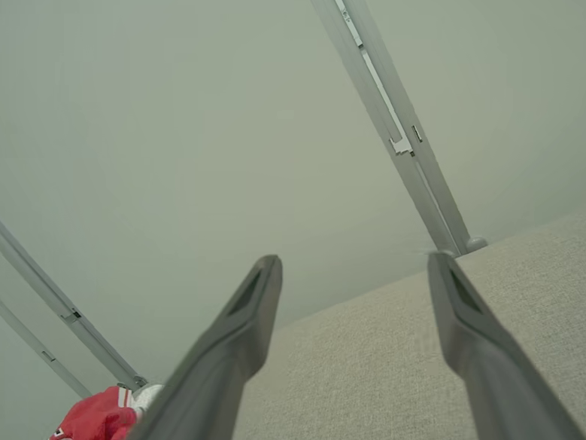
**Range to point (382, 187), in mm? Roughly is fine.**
Approx. 739 millimetres

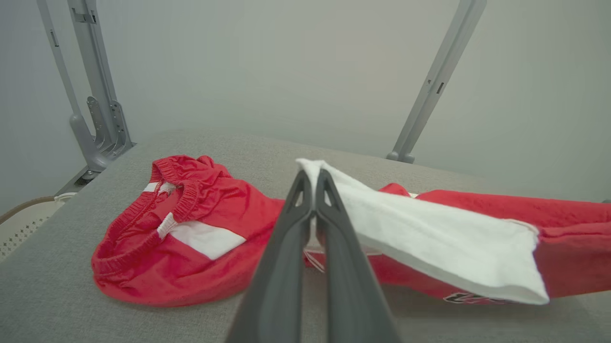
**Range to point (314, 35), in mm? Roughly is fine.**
Approx. 642 millimetres

